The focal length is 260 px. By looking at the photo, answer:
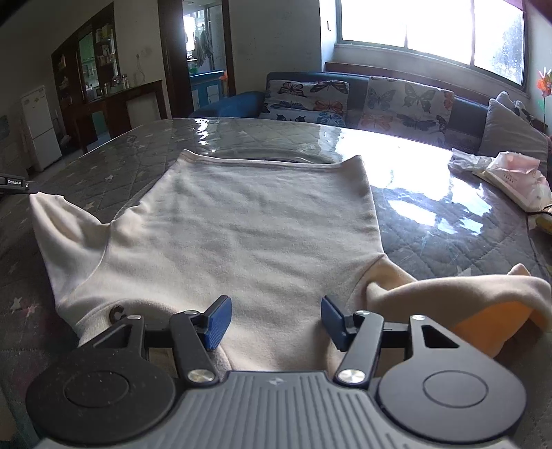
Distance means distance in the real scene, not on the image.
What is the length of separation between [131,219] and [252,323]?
0.636ft

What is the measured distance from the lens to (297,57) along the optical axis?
5.347ft

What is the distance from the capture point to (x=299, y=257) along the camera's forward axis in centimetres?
21.3

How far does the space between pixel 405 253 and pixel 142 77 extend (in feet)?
10.41

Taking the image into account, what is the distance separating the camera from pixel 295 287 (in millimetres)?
187

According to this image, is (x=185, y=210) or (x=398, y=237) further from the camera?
(x=185, y=210)

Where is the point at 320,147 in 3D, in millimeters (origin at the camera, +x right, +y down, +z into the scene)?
(75, -153, 408)

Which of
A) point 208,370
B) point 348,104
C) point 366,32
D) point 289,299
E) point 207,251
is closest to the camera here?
point 208,370

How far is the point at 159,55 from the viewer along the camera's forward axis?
1964 millimetres

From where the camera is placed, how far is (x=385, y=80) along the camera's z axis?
133.9 centimetres

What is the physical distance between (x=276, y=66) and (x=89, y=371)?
2205 millimetres

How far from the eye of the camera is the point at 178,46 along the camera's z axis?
6.511 feet

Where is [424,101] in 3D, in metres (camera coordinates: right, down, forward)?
(0.954, -0.883, 1.273)

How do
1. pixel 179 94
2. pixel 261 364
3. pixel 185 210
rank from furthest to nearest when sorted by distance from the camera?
pixel 179 94, pixel 185 210, pixel 261 364

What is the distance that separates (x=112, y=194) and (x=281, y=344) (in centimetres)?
34.1

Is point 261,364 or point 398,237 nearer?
point 261,364

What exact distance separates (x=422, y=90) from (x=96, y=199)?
177.5 cm

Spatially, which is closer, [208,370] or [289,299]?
[208,370]

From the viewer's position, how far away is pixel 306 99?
5.165ft

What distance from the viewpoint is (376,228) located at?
23.8 centimetres

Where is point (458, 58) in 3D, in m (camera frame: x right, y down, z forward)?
(1.744, -1.731, 1.505)

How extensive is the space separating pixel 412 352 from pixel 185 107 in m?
3.02

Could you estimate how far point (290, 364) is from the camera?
14.1 centimetres
